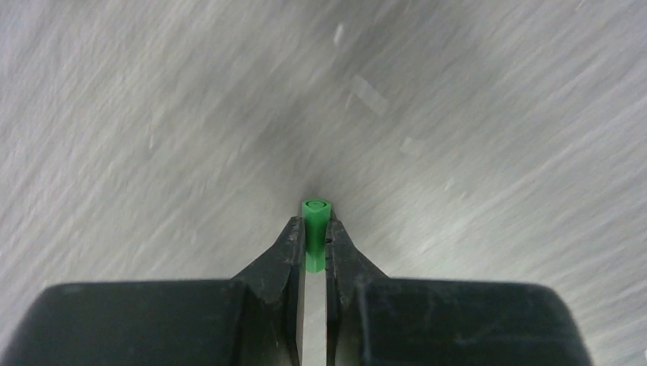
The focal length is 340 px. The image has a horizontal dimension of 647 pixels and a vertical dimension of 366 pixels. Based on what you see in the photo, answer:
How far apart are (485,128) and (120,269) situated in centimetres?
18.6

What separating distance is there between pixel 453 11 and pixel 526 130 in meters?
0.051

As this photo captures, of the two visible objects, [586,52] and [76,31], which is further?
[76,31]

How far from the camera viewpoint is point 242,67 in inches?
5.23

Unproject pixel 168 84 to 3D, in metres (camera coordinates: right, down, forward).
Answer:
(-0.064, -0.040, 0.139)

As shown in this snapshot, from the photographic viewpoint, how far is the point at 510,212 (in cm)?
13.8

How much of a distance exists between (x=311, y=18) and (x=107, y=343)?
121mm

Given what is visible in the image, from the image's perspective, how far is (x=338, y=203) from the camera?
14.7 centimetres

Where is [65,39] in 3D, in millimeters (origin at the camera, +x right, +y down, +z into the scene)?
(-106, -59, 138)

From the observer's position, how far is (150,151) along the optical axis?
15.0 centimetres

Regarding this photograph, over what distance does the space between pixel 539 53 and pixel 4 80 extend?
0.218 meters

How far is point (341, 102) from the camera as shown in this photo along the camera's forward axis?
0.434 feet

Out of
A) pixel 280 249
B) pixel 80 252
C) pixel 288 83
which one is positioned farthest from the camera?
pixel 80 252

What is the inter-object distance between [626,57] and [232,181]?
15.2 centimetres

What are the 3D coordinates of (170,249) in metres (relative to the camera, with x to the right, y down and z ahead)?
(-0.076, 0.033, 0.168)

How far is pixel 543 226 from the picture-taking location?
13.9cm

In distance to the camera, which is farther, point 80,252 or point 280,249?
point 80,252

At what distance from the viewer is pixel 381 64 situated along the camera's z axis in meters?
0.126

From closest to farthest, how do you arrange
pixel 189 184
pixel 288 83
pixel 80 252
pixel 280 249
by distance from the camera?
pixel 280 249 < pixel 288 83 < pixel 189 184 < pixel 80 252

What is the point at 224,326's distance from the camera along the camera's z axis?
0.031 metres

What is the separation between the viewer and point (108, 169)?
0.514ft

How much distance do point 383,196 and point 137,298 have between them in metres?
0.119
